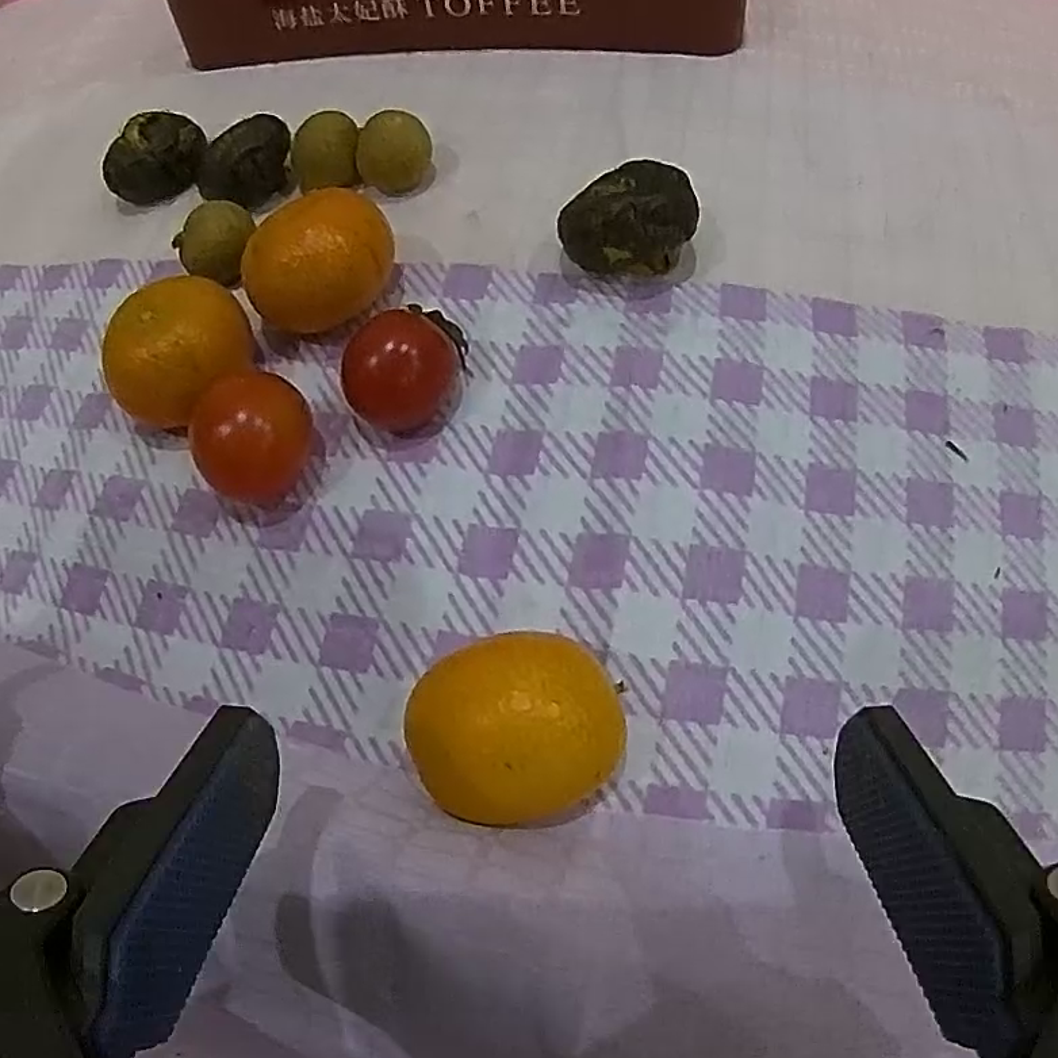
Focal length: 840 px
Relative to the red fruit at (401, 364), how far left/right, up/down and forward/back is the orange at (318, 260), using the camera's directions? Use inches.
left by 1 in / up by 1 in / forward by 0 in
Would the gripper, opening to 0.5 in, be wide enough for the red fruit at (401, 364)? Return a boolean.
false
